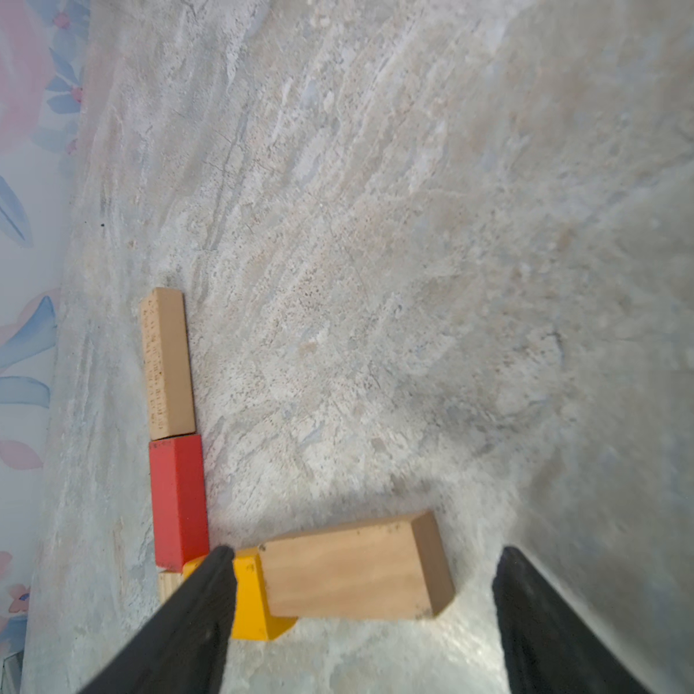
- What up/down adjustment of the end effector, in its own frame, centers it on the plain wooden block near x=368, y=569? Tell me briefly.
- 0.9in down relative to the gripper axis.
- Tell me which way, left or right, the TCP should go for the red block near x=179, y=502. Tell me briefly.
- Going by the photo, left.
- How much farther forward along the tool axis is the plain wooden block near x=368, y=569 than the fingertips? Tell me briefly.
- 0.6in more.
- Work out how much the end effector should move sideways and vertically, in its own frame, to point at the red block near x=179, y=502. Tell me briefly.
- It's 3.7in left and 2.3in down.
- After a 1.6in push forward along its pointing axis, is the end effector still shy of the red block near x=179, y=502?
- yep
